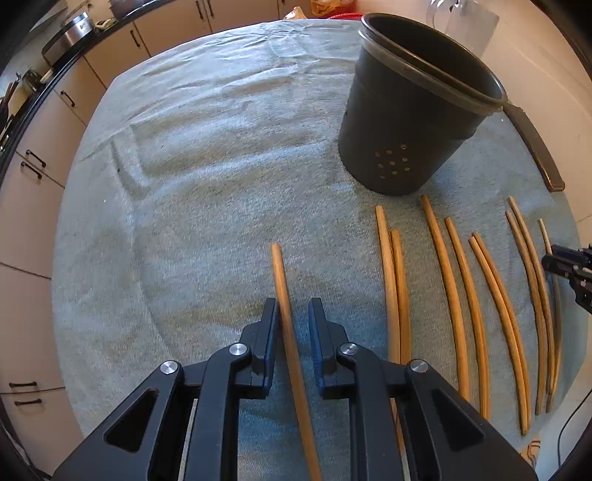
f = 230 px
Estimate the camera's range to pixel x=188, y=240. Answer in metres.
0.140
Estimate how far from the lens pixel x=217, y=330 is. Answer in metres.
0.125
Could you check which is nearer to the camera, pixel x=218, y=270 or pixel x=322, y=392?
pixel x=322, y=392
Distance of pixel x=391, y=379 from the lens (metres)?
0.064
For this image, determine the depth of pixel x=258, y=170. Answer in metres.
0.153
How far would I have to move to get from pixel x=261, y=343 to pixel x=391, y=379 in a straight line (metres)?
0.050
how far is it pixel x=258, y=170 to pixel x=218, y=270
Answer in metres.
0.074
